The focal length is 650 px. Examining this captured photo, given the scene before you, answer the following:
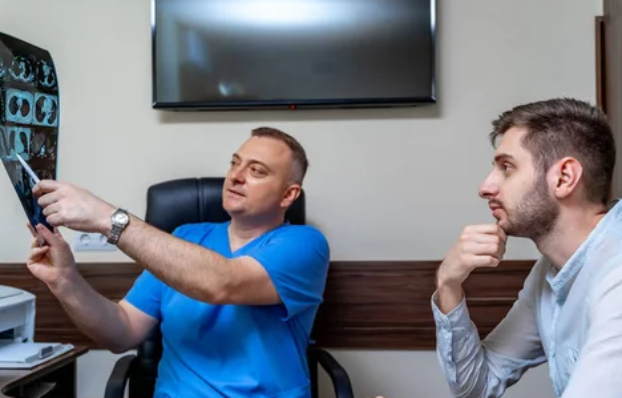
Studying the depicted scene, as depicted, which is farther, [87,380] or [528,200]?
[87,380]

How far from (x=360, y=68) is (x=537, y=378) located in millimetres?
1354

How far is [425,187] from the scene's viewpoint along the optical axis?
2465 mm

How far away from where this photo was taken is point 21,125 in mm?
1472

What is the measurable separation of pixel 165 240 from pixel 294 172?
1.75 feet

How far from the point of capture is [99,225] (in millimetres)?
1478

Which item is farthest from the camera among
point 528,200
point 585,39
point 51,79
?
point 585,39

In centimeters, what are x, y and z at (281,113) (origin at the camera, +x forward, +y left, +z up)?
(252, 11, 33)

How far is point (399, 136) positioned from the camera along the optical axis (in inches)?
97.5

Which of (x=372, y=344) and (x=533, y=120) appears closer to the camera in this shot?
(x=533, y=120)

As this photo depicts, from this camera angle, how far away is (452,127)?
2.46 m

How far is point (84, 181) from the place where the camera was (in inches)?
102

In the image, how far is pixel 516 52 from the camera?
2.44m

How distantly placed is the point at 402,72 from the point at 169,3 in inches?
36.6

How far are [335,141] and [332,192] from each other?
193 millimetres

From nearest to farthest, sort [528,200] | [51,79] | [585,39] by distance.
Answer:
[528,200] < [51,79] < [585,39]

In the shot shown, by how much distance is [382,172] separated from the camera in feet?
8.13

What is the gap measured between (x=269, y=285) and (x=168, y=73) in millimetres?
1193

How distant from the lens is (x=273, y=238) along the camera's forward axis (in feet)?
5.98

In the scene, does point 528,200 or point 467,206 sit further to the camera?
point 467,206

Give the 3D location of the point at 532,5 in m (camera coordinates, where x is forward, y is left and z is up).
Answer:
(2.45, -0.83, 0.73)

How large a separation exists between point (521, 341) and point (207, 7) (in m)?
1.75

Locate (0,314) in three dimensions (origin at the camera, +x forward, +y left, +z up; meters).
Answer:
(1.95, 0.92, -0.34)
